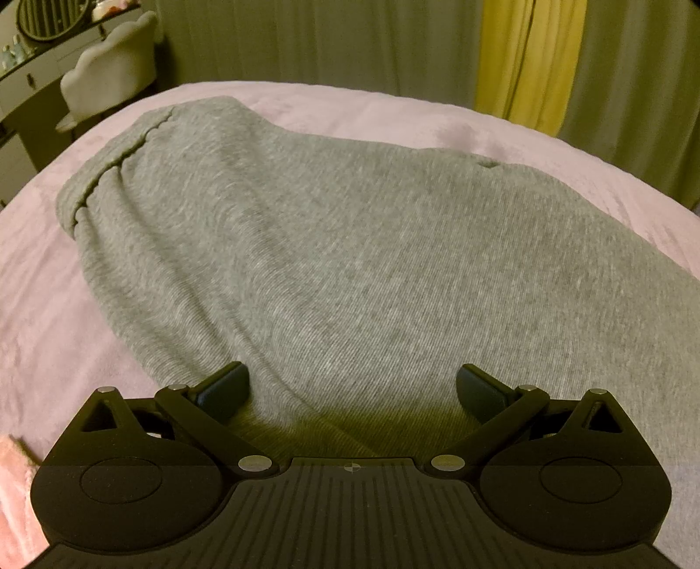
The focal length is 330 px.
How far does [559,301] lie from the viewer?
15.8cm

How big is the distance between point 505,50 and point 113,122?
41.17 inches

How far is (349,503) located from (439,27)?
1.10 metres

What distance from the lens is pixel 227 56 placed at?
98.4 cm

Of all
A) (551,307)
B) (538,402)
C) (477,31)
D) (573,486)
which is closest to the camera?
(573,486)

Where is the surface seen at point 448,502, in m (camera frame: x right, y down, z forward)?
(0.017, 0.039, 0.048)

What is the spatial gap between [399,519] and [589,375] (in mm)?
144

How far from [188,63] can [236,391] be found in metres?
1.50

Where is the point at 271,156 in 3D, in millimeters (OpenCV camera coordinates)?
(-63, -99, 232)

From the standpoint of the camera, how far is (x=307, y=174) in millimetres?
219

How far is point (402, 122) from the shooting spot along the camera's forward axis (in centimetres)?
34.2

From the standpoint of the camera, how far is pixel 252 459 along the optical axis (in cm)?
6.2

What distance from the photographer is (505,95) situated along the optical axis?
859 millimetres

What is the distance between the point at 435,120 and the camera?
348 millimetres

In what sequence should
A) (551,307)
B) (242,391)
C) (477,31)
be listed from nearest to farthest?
1. (242,391)
2. (551,307)
3. (477,31)

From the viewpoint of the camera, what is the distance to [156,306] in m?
0.16

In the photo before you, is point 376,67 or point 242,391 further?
point 376,67

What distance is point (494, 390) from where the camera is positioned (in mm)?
105

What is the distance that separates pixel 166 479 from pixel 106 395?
0.05 metres

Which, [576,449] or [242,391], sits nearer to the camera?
[576,449]

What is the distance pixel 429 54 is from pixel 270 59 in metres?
0.58

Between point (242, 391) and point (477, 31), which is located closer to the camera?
point (242, 391)

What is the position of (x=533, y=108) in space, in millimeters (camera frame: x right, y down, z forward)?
(588, -581, 843)
